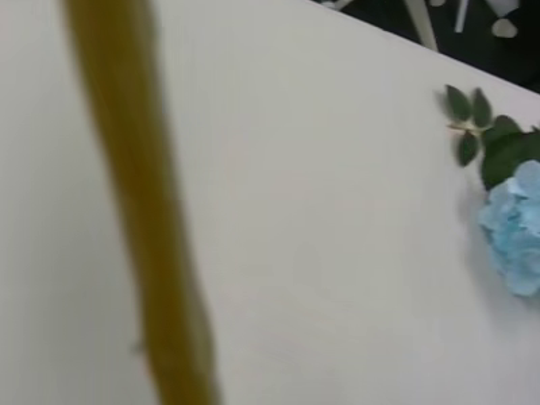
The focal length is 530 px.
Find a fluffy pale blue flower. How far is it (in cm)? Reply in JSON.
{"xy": [516, 222], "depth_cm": 50.4}
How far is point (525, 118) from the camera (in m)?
0.655
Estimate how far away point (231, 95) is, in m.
0.432
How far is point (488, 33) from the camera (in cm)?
220.8
